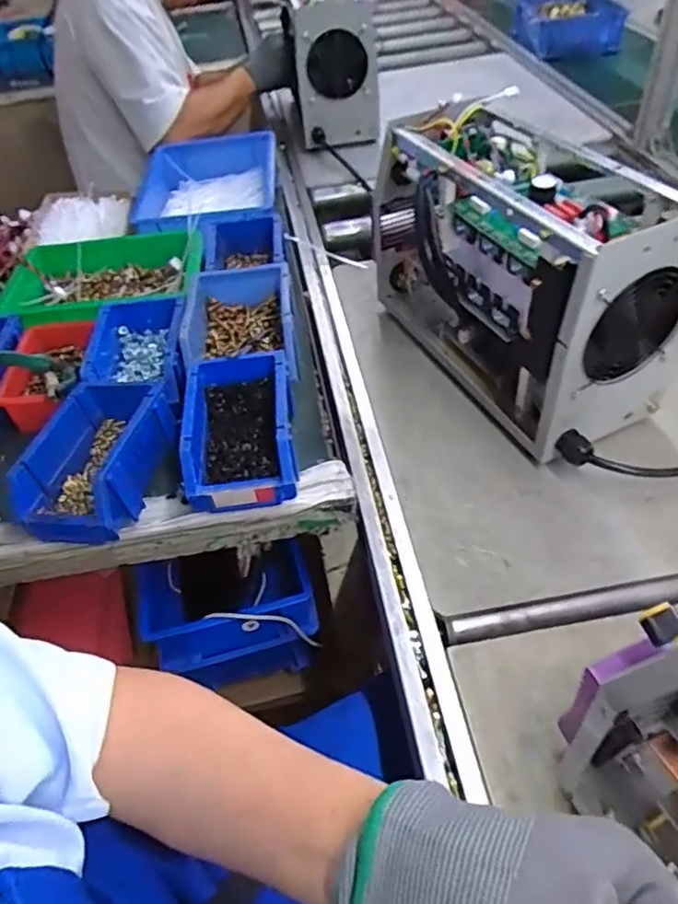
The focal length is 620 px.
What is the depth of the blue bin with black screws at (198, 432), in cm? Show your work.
Edge pixels: (237, 357), (237, 510)
Actual span ≈ 14.8 cm
Span in pixels = 510 - 357 = 153 px
Depth = focal length × actual span / span in pixels = 620 × 14.8 / 153 = 60.0 cm
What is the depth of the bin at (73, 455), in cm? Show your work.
Edge pixels: (159, 385), (36, 538)
Actual span ≈ 18.5 cm
Span in pixels = √((159 - 36)² + (538 - 385)²) = 196 px
Depth = focal length × actual span / span in pixels = 620 × 18.5 / 196 = 58.5 cm
